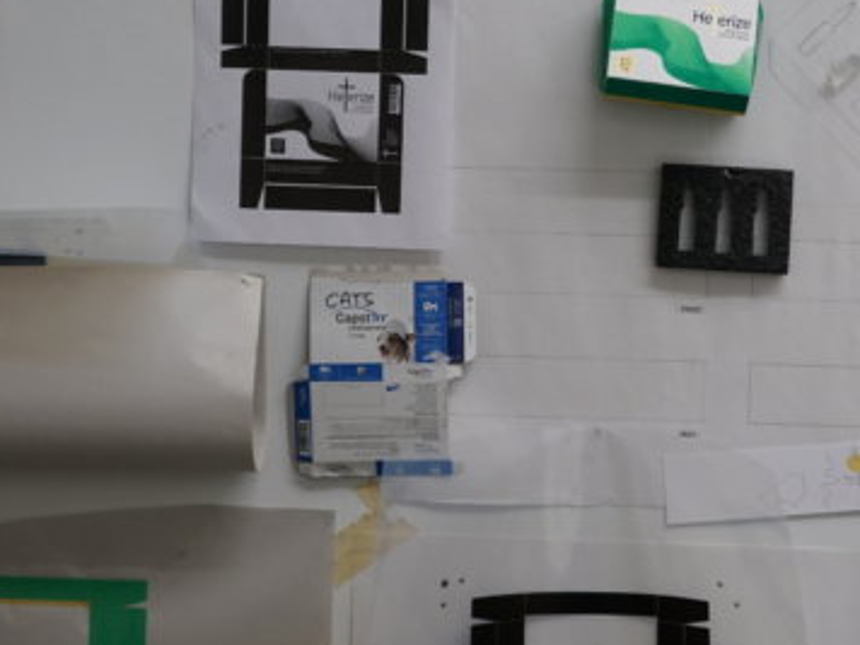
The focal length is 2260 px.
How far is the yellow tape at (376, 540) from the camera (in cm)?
193.3
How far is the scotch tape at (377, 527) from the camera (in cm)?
193.3
